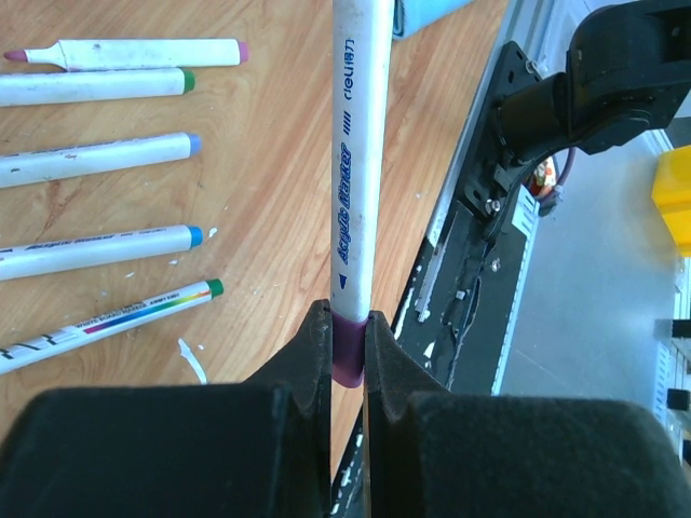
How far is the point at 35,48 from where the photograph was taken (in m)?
0.186

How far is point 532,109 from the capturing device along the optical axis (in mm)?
349

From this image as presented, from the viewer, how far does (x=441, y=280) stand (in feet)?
1.097

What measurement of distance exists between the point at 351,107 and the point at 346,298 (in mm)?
53

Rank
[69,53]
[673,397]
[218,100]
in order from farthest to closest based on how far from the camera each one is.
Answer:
[673,397], [218,100], [69,53]

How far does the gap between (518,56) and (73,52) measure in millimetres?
404

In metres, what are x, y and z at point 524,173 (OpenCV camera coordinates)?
(0.161, -0.084, 0.393)

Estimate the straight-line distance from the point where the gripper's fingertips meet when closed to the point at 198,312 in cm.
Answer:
10.5

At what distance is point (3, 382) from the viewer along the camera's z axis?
6.64 inches

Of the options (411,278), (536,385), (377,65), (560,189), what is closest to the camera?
(377,65)

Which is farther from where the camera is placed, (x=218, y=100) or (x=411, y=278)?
(x=411, y=278)

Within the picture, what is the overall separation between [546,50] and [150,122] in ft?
1.511

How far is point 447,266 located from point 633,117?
0.537 feet

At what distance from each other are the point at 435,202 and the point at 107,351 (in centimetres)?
24.9

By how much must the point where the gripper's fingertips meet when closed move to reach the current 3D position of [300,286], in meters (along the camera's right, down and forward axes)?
(-0.031, -0.004, 0.107)

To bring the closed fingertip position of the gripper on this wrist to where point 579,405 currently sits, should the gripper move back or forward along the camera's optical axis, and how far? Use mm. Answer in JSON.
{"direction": "back", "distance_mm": 116}

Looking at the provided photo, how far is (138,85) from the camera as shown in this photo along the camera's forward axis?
0.204 meters

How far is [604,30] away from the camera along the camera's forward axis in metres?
0.289

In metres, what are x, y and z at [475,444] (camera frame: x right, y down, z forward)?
(0.009, 0.014, 0.032)

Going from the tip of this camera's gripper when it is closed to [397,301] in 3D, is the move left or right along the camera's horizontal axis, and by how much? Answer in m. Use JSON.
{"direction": "right", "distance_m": 0.033}

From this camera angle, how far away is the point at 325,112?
0.281 m

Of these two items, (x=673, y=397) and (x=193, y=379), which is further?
(x=673, y=397)

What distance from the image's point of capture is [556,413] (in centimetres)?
3.3

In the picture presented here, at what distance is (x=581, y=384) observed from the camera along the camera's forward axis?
0.451 meters

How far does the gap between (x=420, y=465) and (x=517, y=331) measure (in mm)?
391

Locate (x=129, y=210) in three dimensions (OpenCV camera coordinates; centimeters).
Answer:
(-10.8, -2.5, 20.3)

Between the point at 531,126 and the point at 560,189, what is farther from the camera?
the point at 560,189
